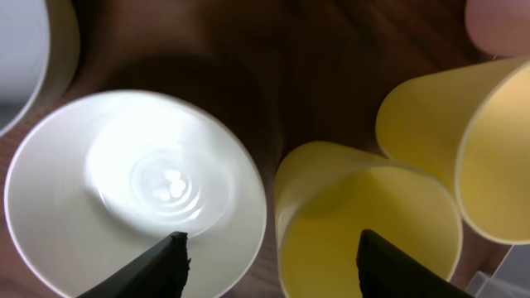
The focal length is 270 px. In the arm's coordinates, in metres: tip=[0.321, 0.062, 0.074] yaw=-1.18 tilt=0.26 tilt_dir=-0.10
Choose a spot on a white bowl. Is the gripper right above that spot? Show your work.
White bowl: at (132, 190)
Going straight down, the gripper lands at: (255, 199)
Gap right in the image ≈ -0.075 m
Gap up in the image ≈ -0.010 m (measured in the arm's xy plane; from this camera angle, the point appears above the landing spot)
Image right, in the arm's axes = (cos(yaw), sin(yaw)) = (cos(-1.18), sin(-1.18)) = (0.381, -0.925)
Image up, in the arm's axes = (-sin(yaw), cos(yaw)) = (0.925, 0.381)
Move = gap right * image right + gap up * image up = -0.075 * (0.381, -0.925) + (-0.010) * (0.925, 0.381) = (-0.038, 0.066) m
New position = tip + move = (0.321, 0.062) + (-0.038, 0.066) = (0.283, 0.128) m
Length of the move = sqrt((-0.038)^2 + 0.066^2) = 0.076 m
Lined up (within 0.02 m)? 0.076 >= 0.02, so no
